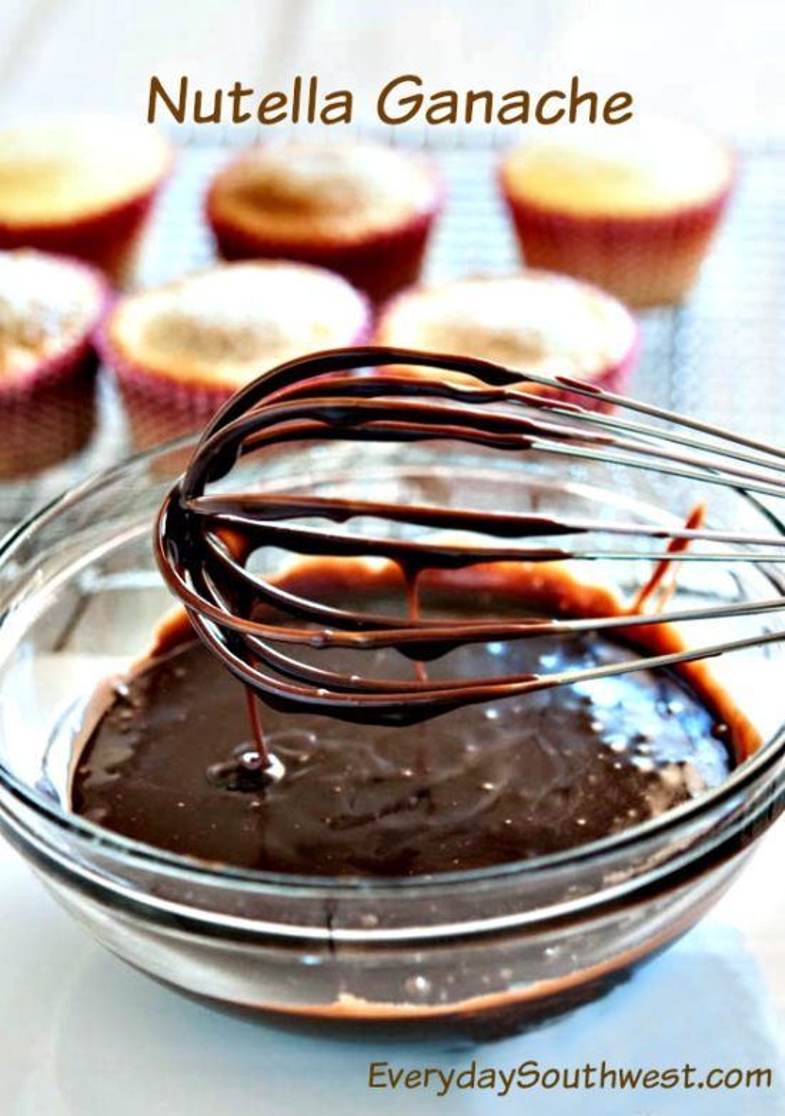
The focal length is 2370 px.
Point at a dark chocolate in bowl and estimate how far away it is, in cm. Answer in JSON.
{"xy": [401, 771], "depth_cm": 42.7}
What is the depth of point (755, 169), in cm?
78.3
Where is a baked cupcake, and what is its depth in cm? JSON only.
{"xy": [221, 338], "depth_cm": 62.8}
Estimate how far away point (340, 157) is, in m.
0.726
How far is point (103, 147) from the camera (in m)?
0.744
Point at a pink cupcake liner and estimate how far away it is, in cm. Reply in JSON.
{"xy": [170, 396], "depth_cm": 63.1}
